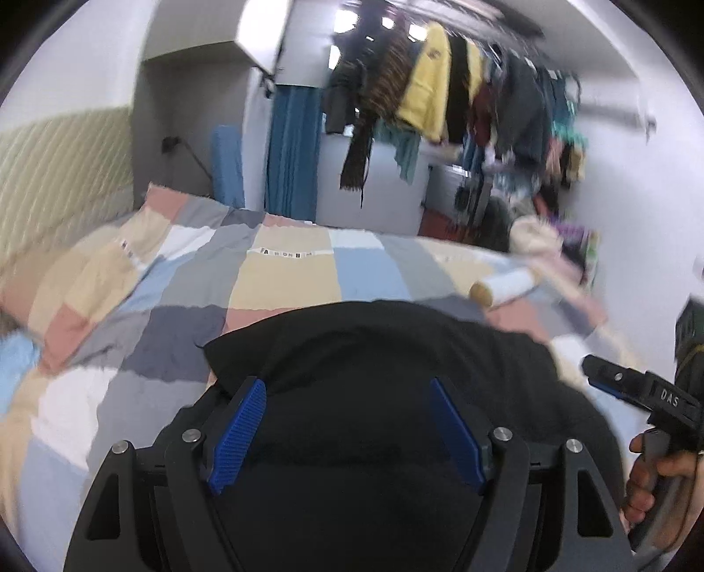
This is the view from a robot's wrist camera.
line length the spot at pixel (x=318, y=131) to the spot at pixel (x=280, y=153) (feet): 1.1
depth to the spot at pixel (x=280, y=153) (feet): 5.9
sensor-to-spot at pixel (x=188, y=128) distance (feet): 3.3
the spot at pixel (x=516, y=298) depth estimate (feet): 2.3
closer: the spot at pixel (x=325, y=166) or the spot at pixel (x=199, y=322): spot at pixel (x=199, y=322)
